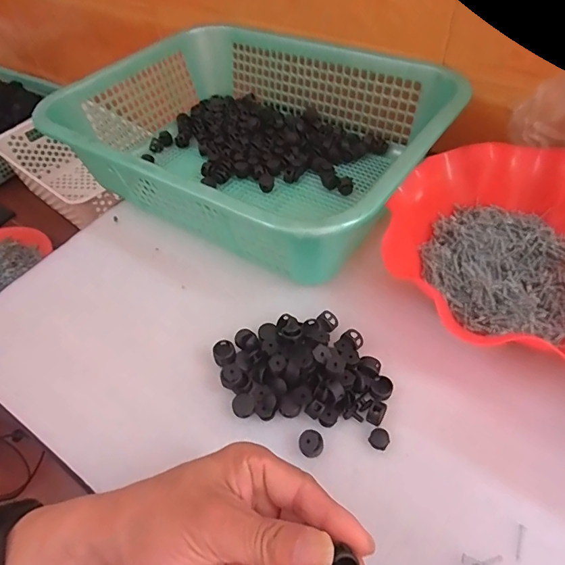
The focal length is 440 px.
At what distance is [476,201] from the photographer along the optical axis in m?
0.424

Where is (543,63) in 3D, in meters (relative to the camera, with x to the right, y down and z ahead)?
(0.246, -0.206, 0.411)

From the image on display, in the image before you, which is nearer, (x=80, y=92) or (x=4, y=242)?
(x=80, y=92)

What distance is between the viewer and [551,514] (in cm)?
27.1

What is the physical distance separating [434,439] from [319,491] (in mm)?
123

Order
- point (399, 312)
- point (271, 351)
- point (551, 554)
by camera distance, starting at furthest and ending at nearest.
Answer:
point (399, 312) > point (271, 351) > point (551, 554)

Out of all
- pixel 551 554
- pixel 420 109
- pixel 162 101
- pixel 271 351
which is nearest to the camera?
pixel 551 554

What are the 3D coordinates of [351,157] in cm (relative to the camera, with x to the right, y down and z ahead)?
(8.0, -14.5, 50.8)

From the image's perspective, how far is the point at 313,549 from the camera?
7.73 inches

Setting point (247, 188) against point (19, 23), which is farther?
point (19, 23)

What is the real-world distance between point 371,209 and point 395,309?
109mm

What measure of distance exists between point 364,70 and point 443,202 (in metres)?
0.193

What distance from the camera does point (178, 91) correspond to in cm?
59.9

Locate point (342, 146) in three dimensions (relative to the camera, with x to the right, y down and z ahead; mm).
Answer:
(71, -160, 514)

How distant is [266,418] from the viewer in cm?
32.0

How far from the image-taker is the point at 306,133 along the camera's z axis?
1.765ft

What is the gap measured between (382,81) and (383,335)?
0.304m

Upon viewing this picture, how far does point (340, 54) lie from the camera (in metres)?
0.520

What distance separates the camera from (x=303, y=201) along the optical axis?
48.2 centimetres

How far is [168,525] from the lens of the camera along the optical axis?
0.686ft

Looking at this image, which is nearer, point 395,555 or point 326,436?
point 395,555

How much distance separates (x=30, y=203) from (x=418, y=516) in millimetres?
904

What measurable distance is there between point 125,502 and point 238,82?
55.0 centimetres
